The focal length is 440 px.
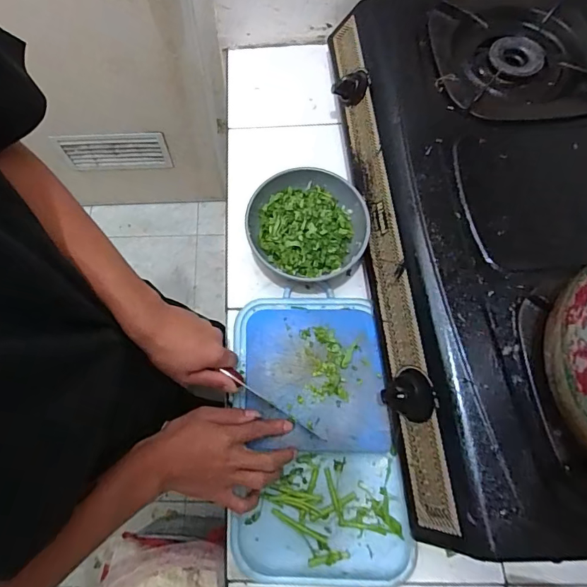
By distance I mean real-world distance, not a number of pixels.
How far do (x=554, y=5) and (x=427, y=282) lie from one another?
1.481 ft

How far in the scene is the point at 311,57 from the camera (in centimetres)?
73.4

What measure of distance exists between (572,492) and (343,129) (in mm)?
486

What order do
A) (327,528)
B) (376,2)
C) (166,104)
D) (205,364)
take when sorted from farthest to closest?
1. (166,104)
2. (376,2)
3. (327,528)
4. (205,364)

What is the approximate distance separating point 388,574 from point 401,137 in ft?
1.625

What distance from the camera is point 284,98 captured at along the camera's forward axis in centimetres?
70.6

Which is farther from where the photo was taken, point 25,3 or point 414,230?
point 25,3

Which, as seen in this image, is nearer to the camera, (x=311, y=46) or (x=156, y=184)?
(x=311, y=46)

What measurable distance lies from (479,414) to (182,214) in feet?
3.937

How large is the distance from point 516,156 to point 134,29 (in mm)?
688

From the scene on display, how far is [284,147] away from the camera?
0.704 meters

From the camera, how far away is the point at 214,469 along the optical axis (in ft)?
1.649

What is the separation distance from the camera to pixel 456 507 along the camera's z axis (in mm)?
492

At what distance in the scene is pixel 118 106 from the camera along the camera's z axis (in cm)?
95.4

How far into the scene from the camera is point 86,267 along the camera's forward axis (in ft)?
1.401

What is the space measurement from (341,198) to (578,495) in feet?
1.264

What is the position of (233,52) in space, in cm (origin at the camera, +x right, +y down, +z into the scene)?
(-10.7, -43.6, 72.5)

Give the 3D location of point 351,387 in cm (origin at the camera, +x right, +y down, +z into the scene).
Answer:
(6.6, 10.7, 58.6)

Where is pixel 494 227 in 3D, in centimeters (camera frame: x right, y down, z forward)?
(22.9, -8.4, 54.2)

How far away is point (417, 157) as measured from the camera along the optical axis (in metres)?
0.557

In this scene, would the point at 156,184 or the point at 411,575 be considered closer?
the point at 411,575

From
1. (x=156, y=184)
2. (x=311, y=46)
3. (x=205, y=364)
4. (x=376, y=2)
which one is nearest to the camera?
(x=205, y=364)

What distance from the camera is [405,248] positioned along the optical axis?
0.548m
